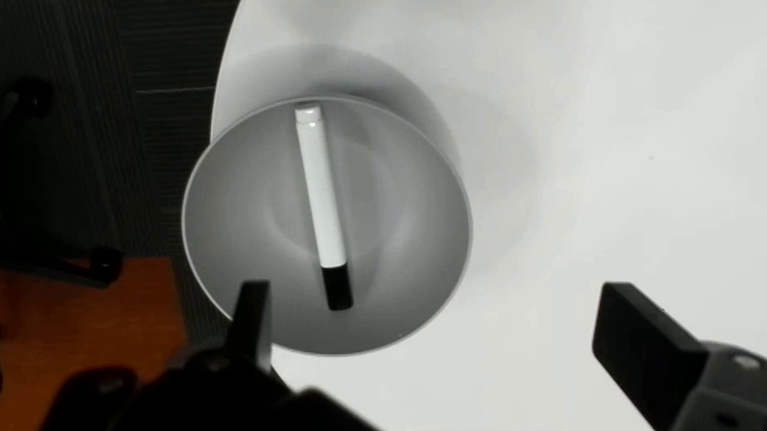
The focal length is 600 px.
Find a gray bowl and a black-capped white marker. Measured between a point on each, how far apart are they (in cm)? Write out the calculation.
Gray bowl: pixel (399, 190), depth ≈ 41.0 cm
Black-capped white marker: pixel (326, 253), depth ≈ 40.5 cm
Difference in the image plane ≈ 6.6 cm
Depth difference = 41.0 - 40.5 = 0.5 cm
Total distance = sqrt(difference in the image plane^2 + depth difference^2) = sqrt(6.6^2 + 0.5^2) = 6.6 cm
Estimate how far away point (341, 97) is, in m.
0.318
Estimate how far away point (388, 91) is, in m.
0.382
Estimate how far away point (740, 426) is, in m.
0.090
